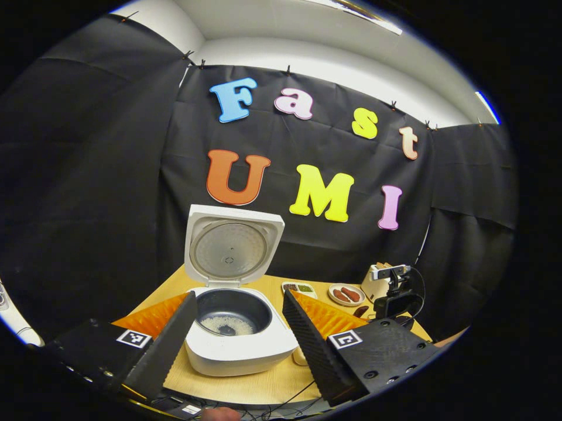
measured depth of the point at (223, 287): 50.7cm.
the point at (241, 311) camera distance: 49.4cm.
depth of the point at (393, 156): 104.6cm.
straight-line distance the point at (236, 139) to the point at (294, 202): 50.9cm.
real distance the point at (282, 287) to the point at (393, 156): 112.6cm.
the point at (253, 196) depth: 98.8cm.
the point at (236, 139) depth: 95.0cm.
